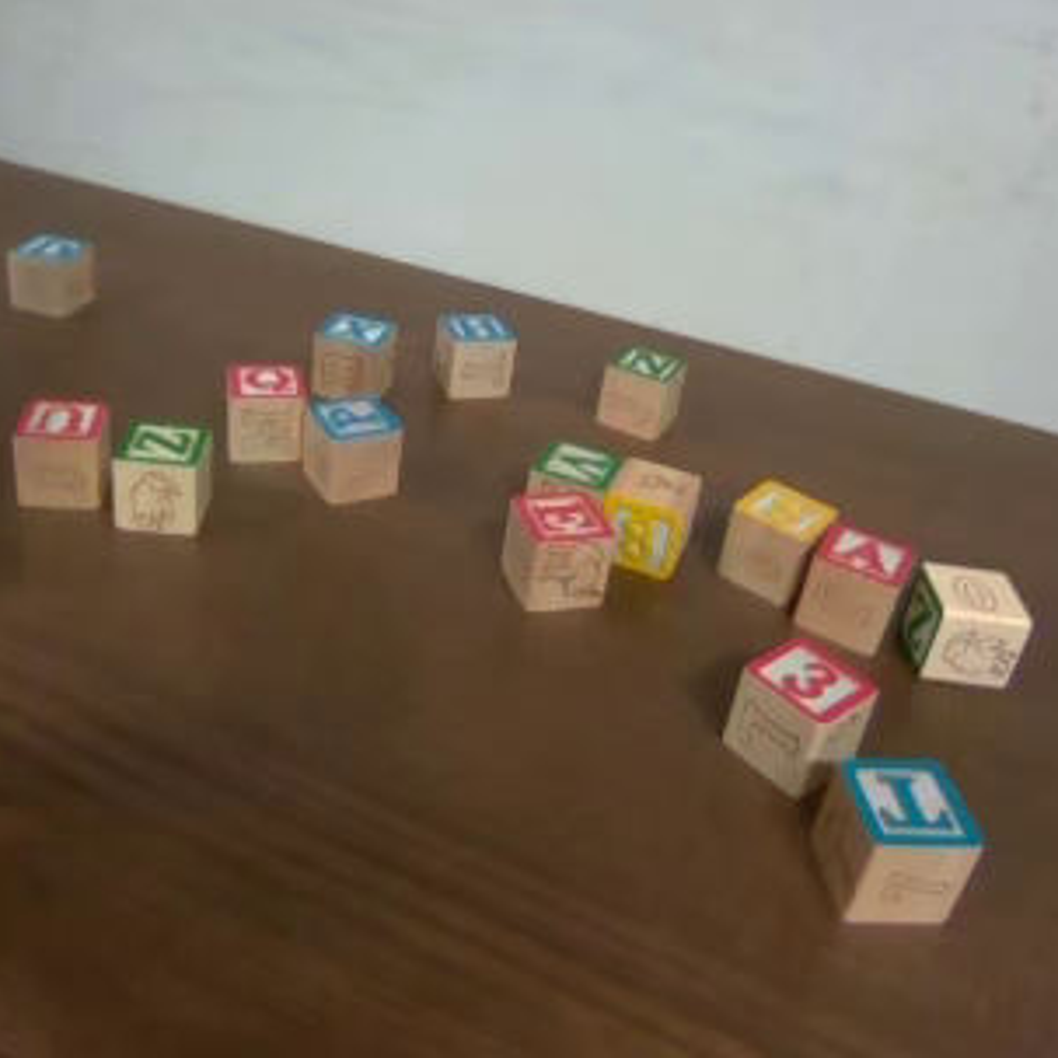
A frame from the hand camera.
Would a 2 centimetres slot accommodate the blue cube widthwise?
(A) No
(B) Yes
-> (A)
